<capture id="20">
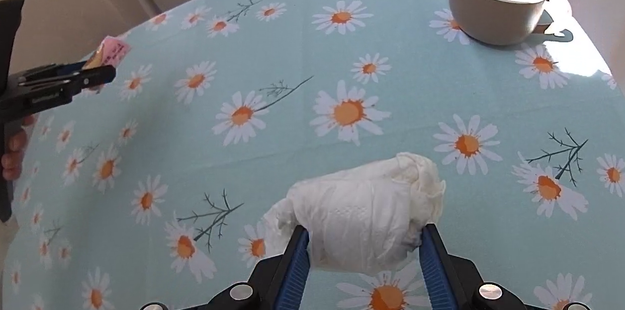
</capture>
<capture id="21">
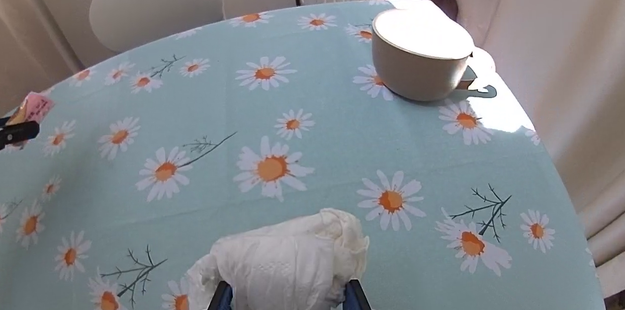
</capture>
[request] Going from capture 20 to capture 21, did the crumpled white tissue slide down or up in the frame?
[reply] down
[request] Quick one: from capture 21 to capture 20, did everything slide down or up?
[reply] up
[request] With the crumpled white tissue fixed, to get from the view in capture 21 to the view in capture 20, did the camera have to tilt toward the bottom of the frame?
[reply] yes
